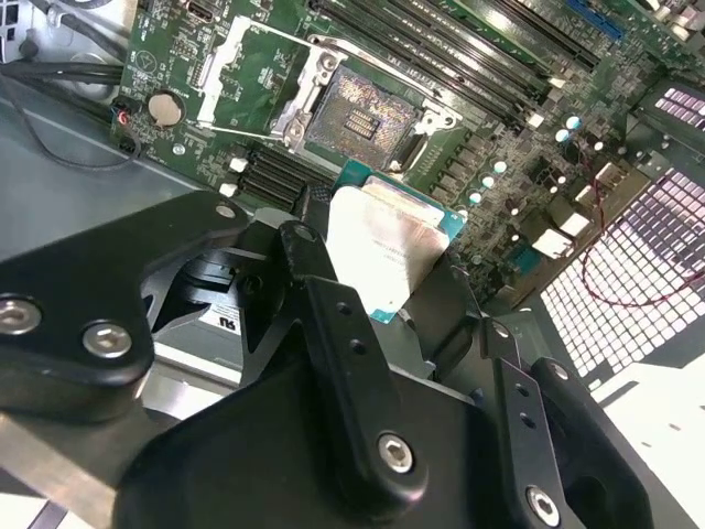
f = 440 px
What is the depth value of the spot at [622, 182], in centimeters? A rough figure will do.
It's about 28 cm away.
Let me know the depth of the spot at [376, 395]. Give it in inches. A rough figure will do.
Roughly 3 in.
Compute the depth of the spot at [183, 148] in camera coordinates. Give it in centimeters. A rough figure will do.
Roughly 29 cm from the viewpoint.
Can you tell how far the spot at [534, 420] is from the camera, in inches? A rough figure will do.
Estimated at 3 in.
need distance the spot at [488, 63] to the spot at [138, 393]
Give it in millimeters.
Close to 259 mm.
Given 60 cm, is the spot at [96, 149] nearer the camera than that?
Yep.
